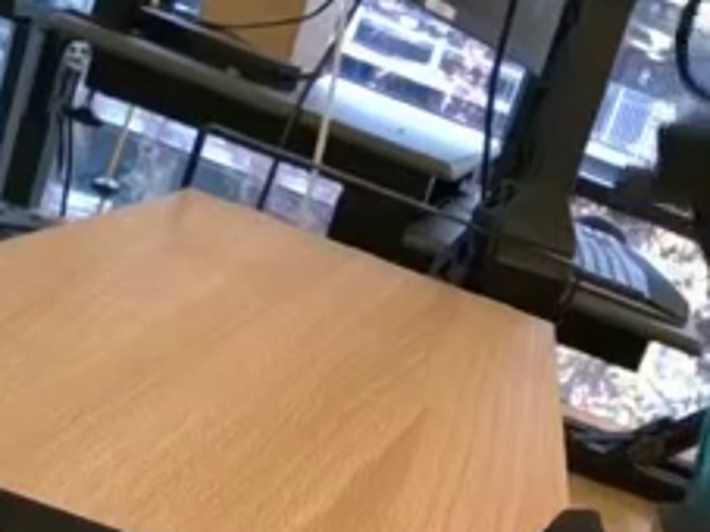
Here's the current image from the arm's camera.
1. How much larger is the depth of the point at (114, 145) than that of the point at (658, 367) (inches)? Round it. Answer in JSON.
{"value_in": 9}
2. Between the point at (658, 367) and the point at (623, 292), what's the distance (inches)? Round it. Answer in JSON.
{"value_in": 4}
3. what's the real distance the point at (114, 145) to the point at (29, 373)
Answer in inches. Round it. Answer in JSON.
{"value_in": 46}
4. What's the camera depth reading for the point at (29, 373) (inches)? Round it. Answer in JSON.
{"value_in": 10}
